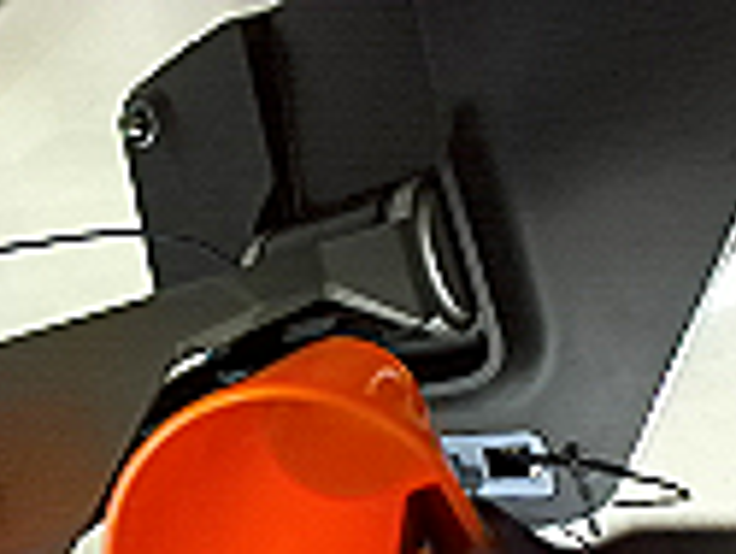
[INFO] nearer item, the orange bowl seen at (x=285, y=480) vs the spot at (x=262, y=138): orange bowl seen at (x=285, y=480)
[INFO] camera range to the spot at (x=138, y=380) (centimeters): 19
[INFO] proximity winner the spot at (x=485, y=179) vs the spot at (x=273, y=144): spot at (x=485, y=179)
[INFO] the spot at (x=55, y=61) depth from viewpoint (centimeters): 111
[INFO] the spot at (x=603, y=262) camera depth (centimeters): 39
[INFO] the spot at (x=503, y=67) distance from viewpoint (centimeters): 41
